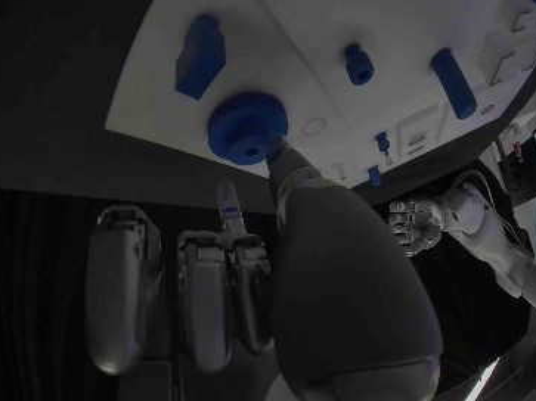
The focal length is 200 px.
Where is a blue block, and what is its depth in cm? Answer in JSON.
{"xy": [200, 55], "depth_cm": 6.5}
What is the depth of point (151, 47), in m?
0.074
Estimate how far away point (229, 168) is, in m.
0.211
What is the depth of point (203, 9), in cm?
6.8
